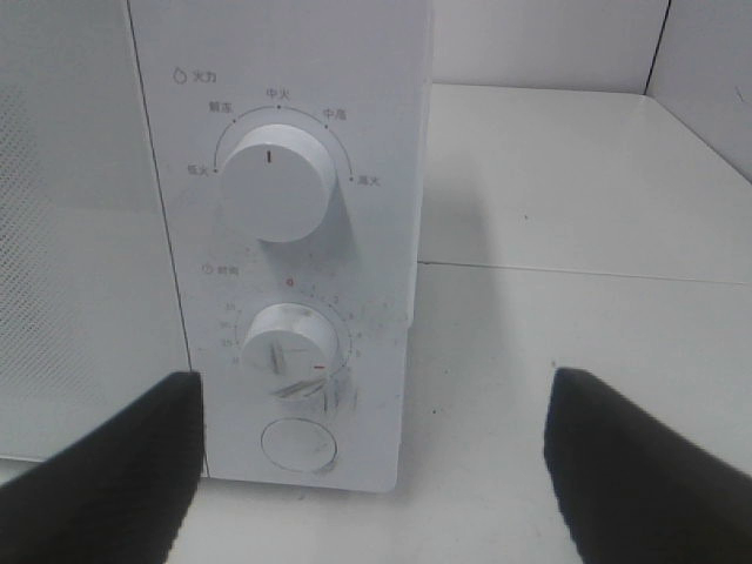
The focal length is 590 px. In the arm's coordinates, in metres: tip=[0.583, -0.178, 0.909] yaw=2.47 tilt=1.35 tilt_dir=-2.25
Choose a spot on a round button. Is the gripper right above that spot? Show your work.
Round button: pixel (299, 445)
Going straight down, the gripper lands: below the image
Error right in the image ≈ -0.026 m
Error up in the image ≈ 0.100 m
Image right, in the arm's axes = (cos(yaw), sin(yaw)) = (cos(2.47), sin(2.47)) = (-0.783, 0.622)
Image up, in the arm's axes = (-sin(yaw), cos(yaw)) = (-0.622, -0.783)
Move = error right × image right + error up × image up = -0.026 × (-0.783, 0.622) + 0.100 × (-0.622, -0.783) = (-0.042, -0.094) m
Goal = tip + move = (0.583, -0.178) + (-0.042, -0.094) = (0.541, -0.272) m
Length of the move = √((-0.042)² + (-0.094)²) = 0.103 m
Lined up (within 0.02 m)? 0.103 ≥ 0.02, so no
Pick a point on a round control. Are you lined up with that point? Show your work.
Round control: pixel (277, 173)
Going straight down, the gripper lands: below the image
Error right in the image ≈ -0.031 m
Error up in the image ≈ 0.090 m
Image right, in the arm's axes = (cos(yaw), sin(yaw)) = (cos(2.47), sin(2.47)) = (-0.783, 0.622)
Image up, in the arm's axes = (-sin(yaw), cos(yaw)) = (-0.622, -0.783)
Move = error right × image right + error up × image up = -0.031 × (-0.783, 0.622) + 0.090 × (-0.622, -0.783) = (-0.032, -0.090) m
Goal = tip + move = (0.583, -0.178) + (-0.032, -0.090) = (0.551, -0.268) m
Length of the move = √((-0.032)² + (-0.090)²) = 0.096 m
Lined up (within 0.02 m)? 0.096 ≥ 0.02, so no
